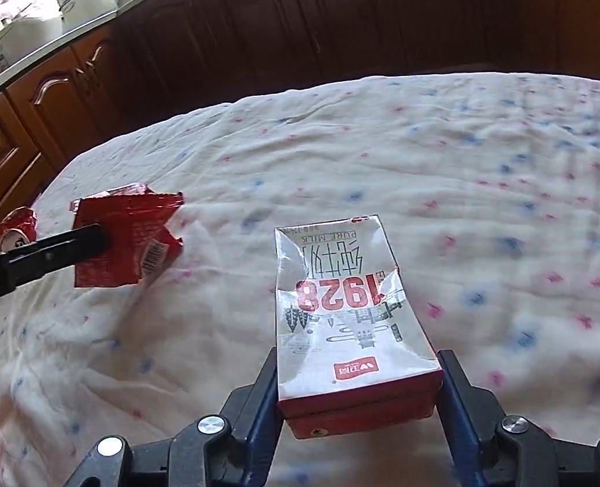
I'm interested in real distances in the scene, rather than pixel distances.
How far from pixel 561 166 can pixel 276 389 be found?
202 mm

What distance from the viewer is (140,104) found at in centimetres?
128.1

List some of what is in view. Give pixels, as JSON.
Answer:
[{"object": "red can", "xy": [20, 230]}]

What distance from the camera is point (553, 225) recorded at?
0.483 ft

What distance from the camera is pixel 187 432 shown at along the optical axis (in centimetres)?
7.2

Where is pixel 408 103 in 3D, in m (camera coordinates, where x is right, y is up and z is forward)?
(0.085, 0.118, 0.271)

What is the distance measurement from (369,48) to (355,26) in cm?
10.7

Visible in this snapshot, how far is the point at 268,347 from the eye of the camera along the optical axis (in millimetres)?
164

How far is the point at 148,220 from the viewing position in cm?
21.1

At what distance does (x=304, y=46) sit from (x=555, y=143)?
4.208ft

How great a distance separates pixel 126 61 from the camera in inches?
46.94

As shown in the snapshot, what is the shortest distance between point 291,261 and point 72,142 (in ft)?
3.60

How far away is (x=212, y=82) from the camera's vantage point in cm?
135.2

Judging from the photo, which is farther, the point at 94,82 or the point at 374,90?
the point at 94,82

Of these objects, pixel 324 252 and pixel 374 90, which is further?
pixel 374 90

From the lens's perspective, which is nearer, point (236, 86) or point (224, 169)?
point (224, 169)

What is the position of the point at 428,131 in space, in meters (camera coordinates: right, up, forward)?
(0.089, 0.081, 0.234)

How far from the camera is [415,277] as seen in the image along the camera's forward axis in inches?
6.28
